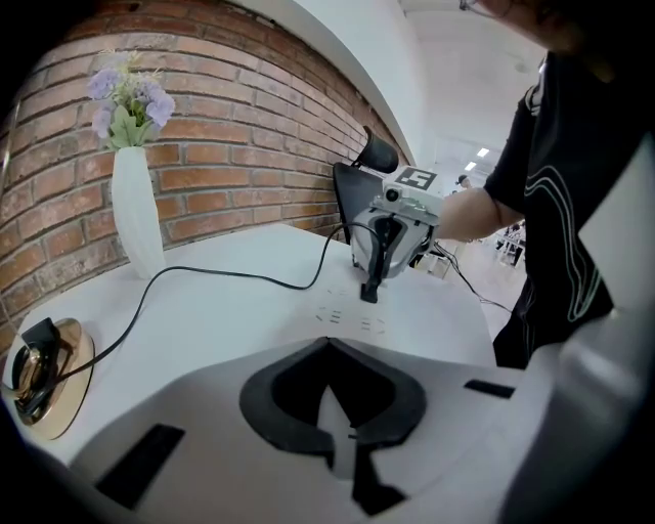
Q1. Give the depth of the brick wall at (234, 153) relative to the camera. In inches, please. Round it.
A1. 13 in

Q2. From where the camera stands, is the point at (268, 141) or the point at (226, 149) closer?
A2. the point at (226, 149)

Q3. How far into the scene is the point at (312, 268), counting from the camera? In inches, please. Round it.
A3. 11 in

